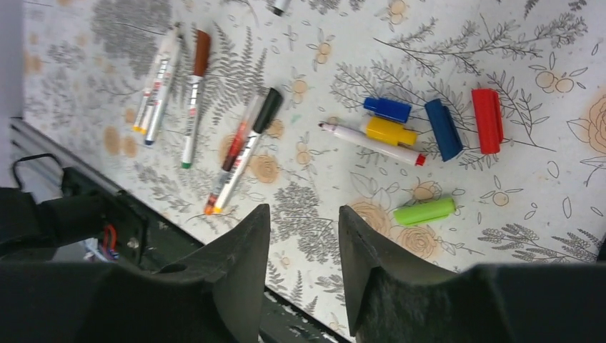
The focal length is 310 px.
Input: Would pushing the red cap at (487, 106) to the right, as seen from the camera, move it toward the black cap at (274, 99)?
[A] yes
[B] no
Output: B
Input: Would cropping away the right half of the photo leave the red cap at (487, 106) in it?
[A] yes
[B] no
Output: B
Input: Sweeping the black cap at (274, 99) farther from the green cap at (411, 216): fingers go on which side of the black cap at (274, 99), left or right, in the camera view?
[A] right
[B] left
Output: A
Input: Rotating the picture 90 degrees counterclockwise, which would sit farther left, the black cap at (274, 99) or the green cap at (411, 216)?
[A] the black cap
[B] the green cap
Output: A
